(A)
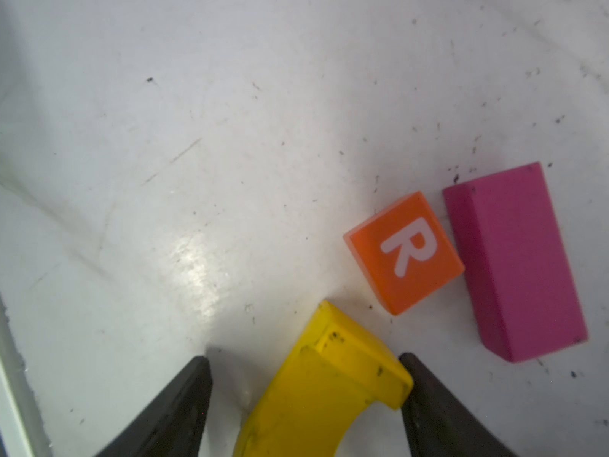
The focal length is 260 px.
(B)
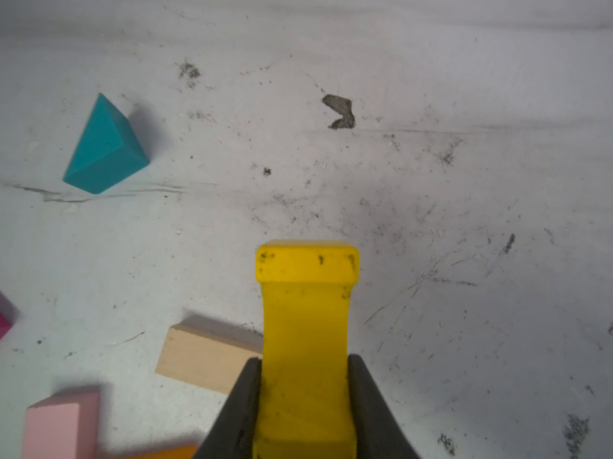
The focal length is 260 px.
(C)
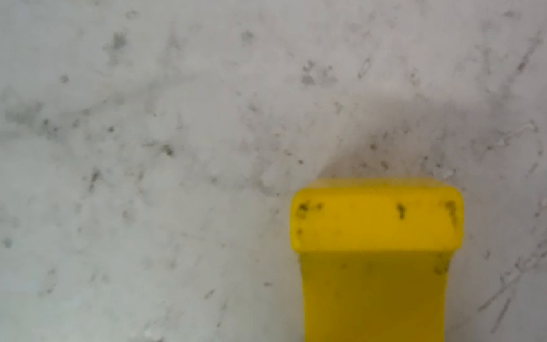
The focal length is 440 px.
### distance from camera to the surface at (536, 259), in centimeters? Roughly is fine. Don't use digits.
nine centimetres

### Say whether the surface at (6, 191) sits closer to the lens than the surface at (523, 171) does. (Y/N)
N

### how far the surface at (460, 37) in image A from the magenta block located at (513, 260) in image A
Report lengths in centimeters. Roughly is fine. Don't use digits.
nine centimetres

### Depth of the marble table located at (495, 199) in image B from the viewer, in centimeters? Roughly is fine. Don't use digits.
nineteen centimetres

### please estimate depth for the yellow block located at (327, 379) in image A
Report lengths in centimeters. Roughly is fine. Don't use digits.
eight centimetres

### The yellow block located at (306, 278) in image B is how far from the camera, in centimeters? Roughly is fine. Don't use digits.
eight centimetres

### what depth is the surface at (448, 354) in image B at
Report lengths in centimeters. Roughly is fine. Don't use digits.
seventeen centimetres

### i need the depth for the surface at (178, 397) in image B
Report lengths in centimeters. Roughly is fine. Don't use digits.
sixteen centimetres

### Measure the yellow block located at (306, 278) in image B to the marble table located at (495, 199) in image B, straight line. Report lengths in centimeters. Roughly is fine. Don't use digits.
eighteen centimetres

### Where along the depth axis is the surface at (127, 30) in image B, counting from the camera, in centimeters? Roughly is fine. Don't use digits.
twenty centimetres

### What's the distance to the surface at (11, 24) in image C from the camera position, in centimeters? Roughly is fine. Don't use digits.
eleven centimetres

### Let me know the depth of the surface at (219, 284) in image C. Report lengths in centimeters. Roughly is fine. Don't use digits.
eleven centimetres

